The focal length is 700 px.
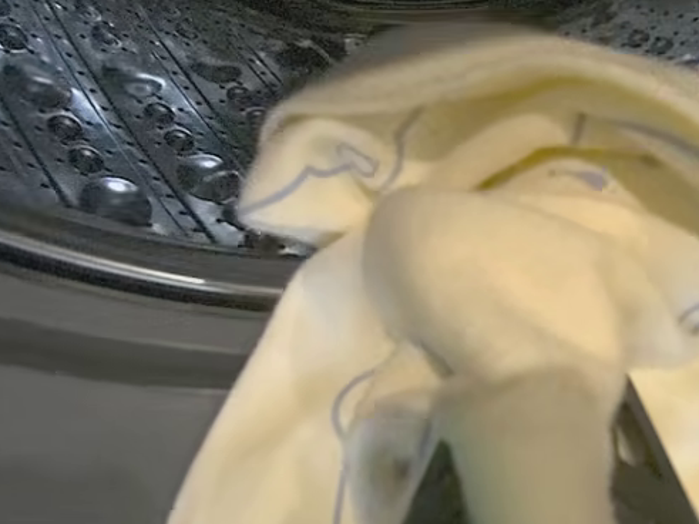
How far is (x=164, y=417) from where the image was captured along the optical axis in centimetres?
18.9

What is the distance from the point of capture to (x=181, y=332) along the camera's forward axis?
8.30 inches

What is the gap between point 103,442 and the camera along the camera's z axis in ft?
0.594

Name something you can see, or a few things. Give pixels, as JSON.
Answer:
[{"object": "yellow garment", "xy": [558, 251]}]

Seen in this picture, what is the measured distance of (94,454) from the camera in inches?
7.03

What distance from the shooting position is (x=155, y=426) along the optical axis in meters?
0.187
